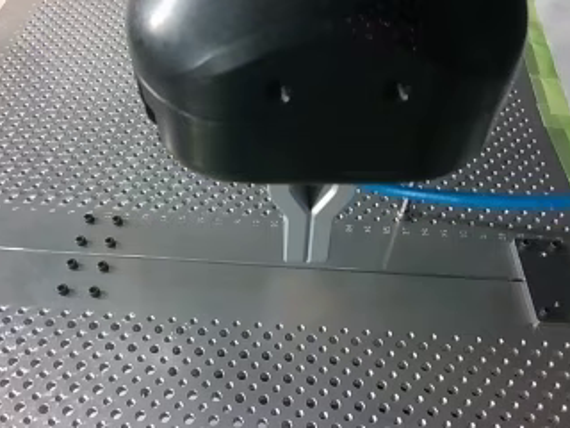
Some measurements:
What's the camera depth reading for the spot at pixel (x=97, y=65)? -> 29.8 inches
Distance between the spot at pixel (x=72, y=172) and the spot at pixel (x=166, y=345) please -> 10.1 inches
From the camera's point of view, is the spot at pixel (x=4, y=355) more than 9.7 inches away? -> yes
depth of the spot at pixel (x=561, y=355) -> 19.3 inches
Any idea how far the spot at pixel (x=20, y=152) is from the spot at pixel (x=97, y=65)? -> 7.4 inches
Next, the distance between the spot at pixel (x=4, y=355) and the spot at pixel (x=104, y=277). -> 4.3 inches
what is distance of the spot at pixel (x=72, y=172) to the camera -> 24.3 inches
